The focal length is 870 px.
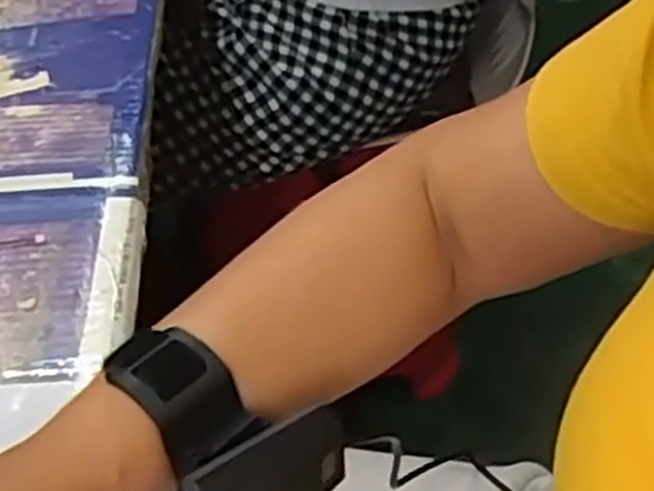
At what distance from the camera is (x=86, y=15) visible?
0.61 metres

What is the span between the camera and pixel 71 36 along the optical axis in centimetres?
58.5

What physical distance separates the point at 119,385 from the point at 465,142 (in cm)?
17.7

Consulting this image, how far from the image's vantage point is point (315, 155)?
2.793 ft

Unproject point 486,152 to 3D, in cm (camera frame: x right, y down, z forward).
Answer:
(6.5, -3.8, 36.7)

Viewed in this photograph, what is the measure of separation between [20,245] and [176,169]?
411mm

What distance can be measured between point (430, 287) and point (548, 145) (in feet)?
0.29

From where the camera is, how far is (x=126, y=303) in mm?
422

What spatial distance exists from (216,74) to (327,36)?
106mm

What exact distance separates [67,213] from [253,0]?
0.42 m

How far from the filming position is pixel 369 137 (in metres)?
0.87

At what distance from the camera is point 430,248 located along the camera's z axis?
14.67 inches

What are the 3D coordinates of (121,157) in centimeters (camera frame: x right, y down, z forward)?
(-11.8, -5.0, 49.3)

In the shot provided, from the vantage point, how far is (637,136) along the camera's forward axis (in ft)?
0.94

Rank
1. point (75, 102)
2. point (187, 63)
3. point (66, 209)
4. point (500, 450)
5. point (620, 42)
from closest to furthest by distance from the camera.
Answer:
1. point (620, 42)
2. point (66, 209)
3. point (75, 102)
4. point (500, 450)
5. point (187, 63)

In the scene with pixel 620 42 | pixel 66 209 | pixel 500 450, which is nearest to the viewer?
pixel 620 42

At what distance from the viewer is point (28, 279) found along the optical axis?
42.9 centimetres

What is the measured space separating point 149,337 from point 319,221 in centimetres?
9.2

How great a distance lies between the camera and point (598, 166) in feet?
0.98

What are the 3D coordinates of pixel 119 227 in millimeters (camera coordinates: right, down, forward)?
(-111, -10, 456)

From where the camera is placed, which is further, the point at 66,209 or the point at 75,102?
the point at 75,102

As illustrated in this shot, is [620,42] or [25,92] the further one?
[25,92]

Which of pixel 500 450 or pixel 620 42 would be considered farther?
pixel 500 450
